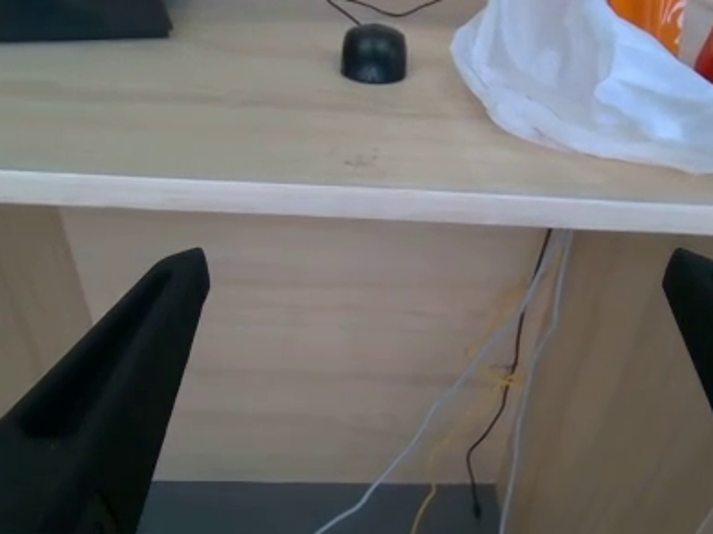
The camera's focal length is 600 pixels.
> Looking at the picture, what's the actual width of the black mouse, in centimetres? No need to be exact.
5 centimeters.
